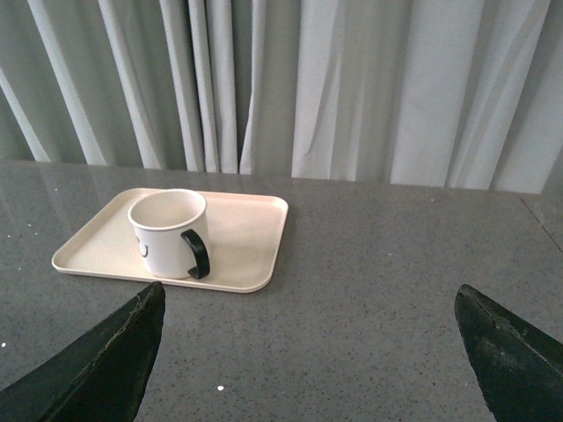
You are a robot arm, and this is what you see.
From the viewpoint of this photo, the point at (307, 130) is 62.4 centimeters away.
distance from the point at (307, 130) to the point at (302, 198) is roughly 12.1 centimeters
Of the point at (212, 84) and the point at (14, 327), the one farther from the camera is the point at (212, 84).
The camera is separated from the point at (302, 198) by 63.4 centimeters.
Measured in 3D, the distance from the point at (212, 84) to the point at (185, 197) is 25.9 centimeters.
In camera coordinates, the point at (185, 197) has a depth of 47.6 centimeters.
Measured in 3D, the distance from the point at (14, 327) to the point at (433, 318) is 47.3 centimeters.
